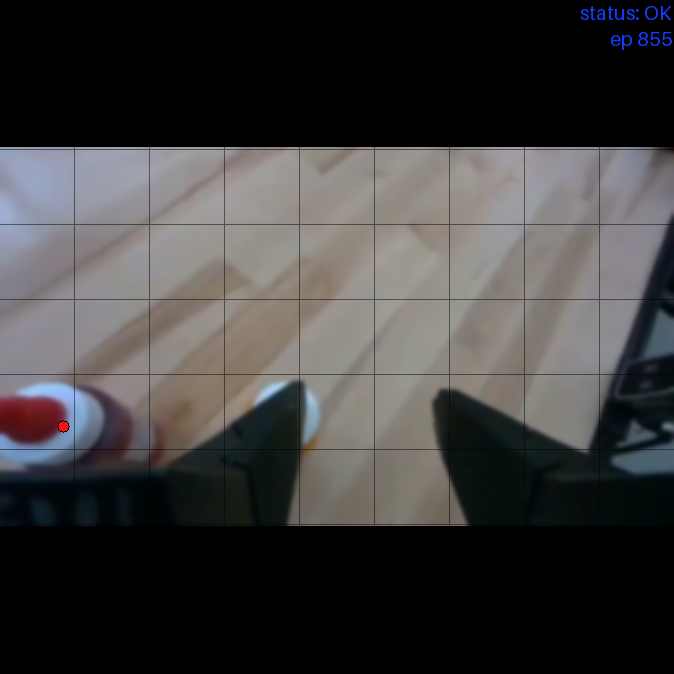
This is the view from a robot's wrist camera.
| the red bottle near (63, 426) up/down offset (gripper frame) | Down: 1.0 cm |
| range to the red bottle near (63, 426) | 11.3 cm |
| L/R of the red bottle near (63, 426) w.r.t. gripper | Left |
